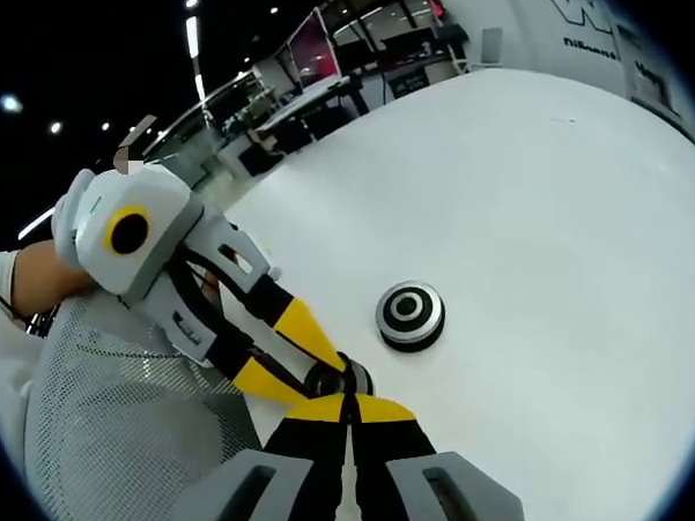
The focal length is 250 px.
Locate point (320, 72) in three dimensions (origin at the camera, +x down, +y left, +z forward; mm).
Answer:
(-553, 78, 556)

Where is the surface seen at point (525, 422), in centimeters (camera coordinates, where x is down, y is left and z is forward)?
(8.4, -9.5, 8.2)

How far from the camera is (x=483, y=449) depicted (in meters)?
0.084

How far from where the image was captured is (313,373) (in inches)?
5.53

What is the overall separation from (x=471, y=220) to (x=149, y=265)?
24.1 centimetres

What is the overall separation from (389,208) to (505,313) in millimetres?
159

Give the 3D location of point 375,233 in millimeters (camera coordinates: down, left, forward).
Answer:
(-25, -26, 231)

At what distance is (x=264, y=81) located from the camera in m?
3.781

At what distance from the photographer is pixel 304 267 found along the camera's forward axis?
0.242 m

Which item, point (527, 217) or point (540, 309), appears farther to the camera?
point (527, 217)

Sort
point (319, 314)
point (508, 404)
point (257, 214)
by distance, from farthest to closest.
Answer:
point (257, 214), point (319, 314), point (508, 404)

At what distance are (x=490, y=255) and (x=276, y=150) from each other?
4181mm

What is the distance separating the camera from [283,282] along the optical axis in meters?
0.241

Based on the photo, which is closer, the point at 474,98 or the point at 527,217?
the point at 527,217

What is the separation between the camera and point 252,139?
326.5 cm

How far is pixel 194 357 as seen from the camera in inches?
4.58

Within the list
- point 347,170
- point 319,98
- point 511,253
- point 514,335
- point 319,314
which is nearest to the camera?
point 514,335

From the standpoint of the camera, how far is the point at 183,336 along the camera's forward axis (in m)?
0.119

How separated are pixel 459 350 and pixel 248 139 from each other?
12.925ft

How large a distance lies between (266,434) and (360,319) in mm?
114

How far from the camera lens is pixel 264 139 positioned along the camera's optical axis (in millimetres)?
3650

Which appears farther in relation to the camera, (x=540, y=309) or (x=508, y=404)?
(x=540, y=309)

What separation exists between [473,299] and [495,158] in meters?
0.197
